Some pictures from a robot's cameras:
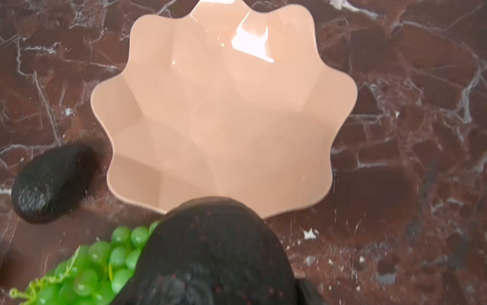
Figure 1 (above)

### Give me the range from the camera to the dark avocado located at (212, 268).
Estimated at 69 mm.

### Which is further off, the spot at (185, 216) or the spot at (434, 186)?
The spot at (434, 186), by depth.

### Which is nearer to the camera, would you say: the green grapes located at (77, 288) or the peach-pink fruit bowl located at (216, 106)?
The green grapes are nearer.

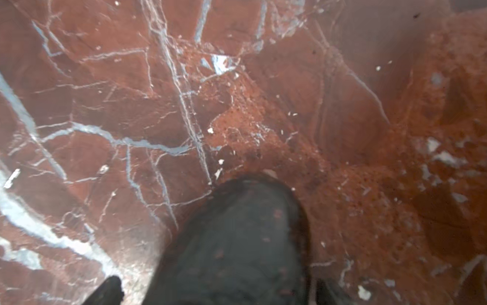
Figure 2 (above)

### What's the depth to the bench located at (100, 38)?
That's 125 mm.

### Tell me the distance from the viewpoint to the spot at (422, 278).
About 127 mm.

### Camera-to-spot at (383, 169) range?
Approximately 129 mm.

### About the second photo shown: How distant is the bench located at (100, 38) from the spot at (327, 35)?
119 mm

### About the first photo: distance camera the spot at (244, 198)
Looks like 244 mm.

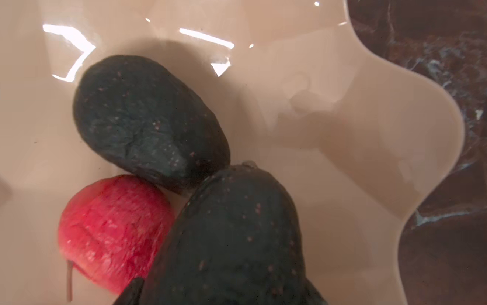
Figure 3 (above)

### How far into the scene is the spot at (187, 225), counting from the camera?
That's 82 mm.

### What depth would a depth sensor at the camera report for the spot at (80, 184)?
Looks like 150 mm.

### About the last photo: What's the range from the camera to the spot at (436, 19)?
Somewhere near 183 mm.

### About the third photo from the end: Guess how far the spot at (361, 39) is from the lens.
Estimated at 339 mm.

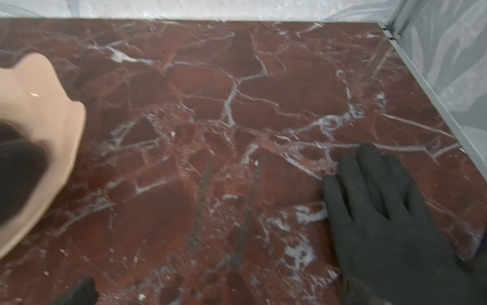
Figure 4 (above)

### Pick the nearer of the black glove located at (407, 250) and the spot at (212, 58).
It looks like the black glove located at (407, 250) is nearer.

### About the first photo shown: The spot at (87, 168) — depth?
Somewhere near 265 mm.

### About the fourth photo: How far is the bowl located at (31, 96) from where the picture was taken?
Somewhere near 245 mm.

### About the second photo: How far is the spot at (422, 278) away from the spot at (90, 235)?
That's roughly 161 mm.

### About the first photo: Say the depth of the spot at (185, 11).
356 mm or so.

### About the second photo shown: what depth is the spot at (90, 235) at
Roughly 120 mm from the viewpoint.

